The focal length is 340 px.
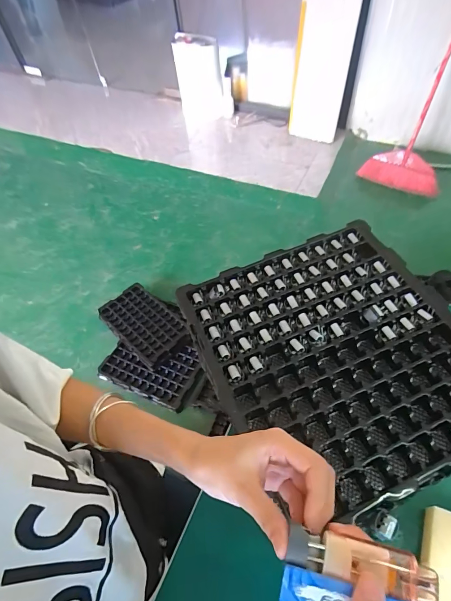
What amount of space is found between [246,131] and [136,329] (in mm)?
1873

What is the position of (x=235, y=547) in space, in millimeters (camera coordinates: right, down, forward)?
(12, 280, 360)

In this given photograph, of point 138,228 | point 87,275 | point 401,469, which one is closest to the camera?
point 401,469

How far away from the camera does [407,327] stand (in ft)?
1.57

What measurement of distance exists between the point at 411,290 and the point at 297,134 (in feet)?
7.39

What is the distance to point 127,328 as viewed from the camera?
1.40 metres

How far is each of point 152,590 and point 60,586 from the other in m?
0.18

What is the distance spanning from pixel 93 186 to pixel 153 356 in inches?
55.91

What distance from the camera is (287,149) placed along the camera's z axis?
2281 mm

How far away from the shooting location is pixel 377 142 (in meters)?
2.25

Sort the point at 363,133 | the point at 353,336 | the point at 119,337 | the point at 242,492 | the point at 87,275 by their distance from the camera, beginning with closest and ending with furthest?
the point at 242,492 < the point at 353,336 < the point at 119,337 < the point at 87,275 < the point at 363,133

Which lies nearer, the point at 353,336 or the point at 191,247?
the point at 353,336

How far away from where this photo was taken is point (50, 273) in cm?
176.0

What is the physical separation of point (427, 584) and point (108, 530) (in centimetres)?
22.9

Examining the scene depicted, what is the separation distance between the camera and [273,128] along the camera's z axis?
8.354 feet

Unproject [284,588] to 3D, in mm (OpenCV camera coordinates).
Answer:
(36, 178, 192)

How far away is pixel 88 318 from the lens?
1.52 m

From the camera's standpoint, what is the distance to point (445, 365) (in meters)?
0.43

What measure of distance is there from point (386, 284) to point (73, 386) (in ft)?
1.53

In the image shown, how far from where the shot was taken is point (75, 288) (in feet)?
5.45

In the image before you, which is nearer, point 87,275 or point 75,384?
point 75,384

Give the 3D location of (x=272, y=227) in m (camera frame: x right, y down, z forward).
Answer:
(0.253, -0.373, 1.779)

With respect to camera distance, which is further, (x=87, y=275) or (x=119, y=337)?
(x=87, y=275)
